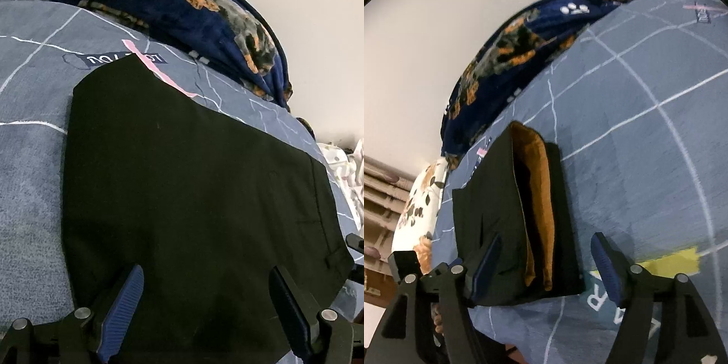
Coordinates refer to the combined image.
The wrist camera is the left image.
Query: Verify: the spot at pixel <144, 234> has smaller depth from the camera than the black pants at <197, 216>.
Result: yes
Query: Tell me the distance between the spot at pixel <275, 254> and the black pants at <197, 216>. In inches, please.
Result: I'd say 2.8in.
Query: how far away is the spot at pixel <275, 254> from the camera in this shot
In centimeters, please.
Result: It's roughly 16.1cm from the lens.
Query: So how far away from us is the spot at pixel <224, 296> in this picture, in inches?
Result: Roughly 5.0in from the viewpoint.
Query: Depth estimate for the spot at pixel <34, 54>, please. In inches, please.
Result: Approximately 6.2in.
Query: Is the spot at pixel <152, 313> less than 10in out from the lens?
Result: yes
